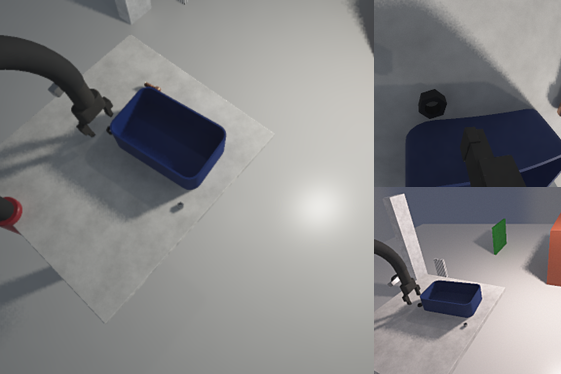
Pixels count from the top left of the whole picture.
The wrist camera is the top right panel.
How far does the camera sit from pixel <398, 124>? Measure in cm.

19.2

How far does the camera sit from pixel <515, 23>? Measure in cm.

16.6

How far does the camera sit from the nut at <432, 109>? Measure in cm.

18.5

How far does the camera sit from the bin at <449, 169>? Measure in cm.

14.9

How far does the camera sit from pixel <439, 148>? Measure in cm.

16.8

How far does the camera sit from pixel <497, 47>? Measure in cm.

17.4

